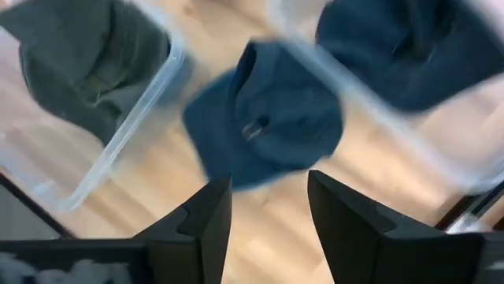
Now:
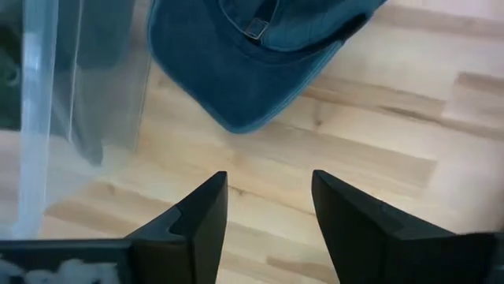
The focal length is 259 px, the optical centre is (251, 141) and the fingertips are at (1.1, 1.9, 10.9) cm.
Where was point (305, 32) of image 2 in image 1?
[274, 151]
